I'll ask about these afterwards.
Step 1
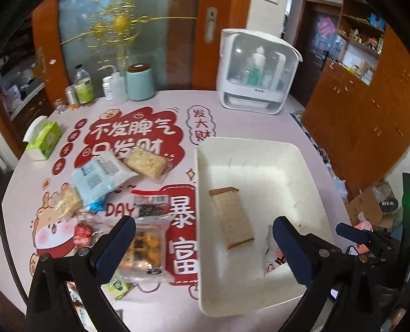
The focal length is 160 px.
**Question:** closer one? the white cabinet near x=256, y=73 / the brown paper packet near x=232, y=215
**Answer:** the brown paper packet

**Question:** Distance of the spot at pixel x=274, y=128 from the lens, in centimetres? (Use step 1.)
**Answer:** approximately 53.3 cm

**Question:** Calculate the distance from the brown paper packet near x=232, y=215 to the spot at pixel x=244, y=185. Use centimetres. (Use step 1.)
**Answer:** approximately 8.7 cm

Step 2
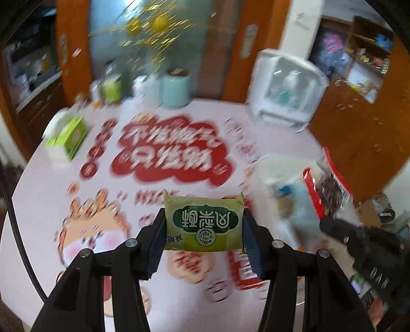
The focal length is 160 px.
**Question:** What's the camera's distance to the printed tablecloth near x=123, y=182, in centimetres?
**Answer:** approximately 34.5 cm

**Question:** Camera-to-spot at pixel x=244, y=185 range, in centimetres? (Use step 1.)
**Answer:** approximately 36.7 cm

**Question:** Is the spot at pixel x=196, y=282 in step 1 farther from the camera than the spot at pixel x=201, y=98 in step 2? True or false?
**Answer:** false

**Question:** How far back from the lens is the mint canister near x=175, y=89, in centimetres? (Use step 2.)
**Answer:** approximately 53.5 cm

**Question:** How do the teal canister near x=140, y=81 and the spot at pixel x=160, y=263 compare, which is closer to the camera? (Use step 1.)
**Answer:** the spot at pixel x=160, y=263

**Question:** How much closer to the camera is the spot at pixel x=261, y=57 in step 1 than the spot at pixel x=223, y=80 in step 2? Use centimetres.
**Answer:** 20.3 cm

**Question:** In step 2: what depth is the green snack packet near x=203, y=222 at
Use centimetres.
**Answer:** approximately 10.6 cm

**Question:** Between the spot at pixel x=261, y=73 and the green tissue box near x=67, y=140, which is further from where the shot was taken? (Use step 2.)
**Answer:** the spot at pixel x=261, y=73

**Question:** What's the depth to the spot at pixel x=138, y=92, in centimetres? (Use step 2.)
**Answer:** approximately 55.0 cm

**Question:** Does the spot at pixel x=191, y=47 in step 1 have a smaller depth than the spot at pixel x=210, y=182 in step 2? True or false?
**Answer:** false

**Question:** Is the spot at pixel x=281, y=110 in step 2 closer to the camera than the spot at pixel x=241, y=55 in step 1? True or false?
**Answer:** false

